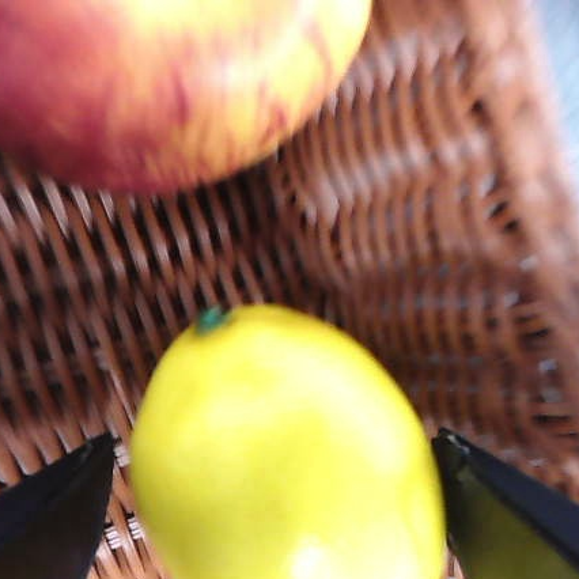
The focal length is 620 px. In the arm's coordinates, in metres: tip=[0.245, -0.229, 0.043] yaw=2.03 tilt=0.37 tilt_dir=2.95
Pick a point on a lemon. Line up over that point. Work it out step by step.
Lemon: pixel (286, 481)
Where the gripper would land: (274, 451)
Gap right in the picture ≈ -0.004 m
Gap up in the picture ≈ 0.003 m
Picture right, in the arm's axes = (cos(yaw), sin(yaw)) = (cos(2.03), sin(2.03)) = (-0.443, 0.896)
Picture up, in the arm's axes = (-sin(yaw), cos(yaw)) = (-0.896, -0.443)
Move = gap right · picture right + gap up · picture up = -0.004 · (-0.443, 0.896) + 0.003 · (-0.896, -0.443) = (-0.001, -0.005) m
Target = tip + move = (0.245, -0.229) + (-0.001, -0.005) = (0.244, -0.234) m
Distance to move = √((-0.001)² + (-0.005)²) = 0.005 m
Lined up before moving (within 0.02 m)? 0.005 < 0.02, so yes
